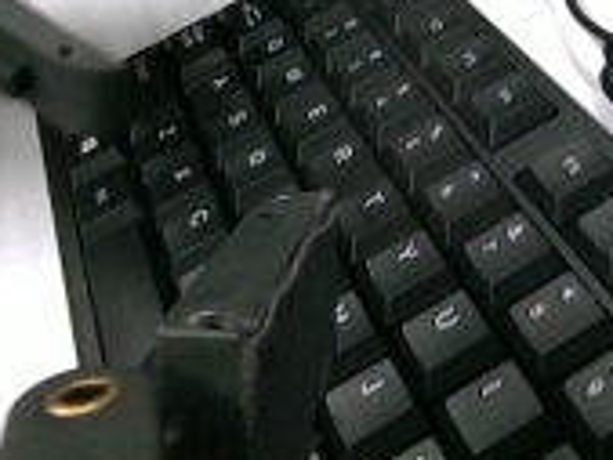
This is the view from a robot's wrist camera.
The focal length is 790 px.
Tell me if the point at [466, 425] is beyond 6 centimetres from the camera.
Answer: Yes.
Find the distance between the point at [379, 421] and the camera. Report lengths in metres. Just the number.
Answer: 0.144
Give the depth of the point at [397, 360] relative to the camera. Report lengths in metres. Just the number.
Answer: 0.153
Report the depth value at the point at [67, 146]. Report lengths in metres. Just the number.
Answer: 0.239
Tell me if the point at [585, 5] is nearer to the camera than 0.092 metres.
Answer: No.
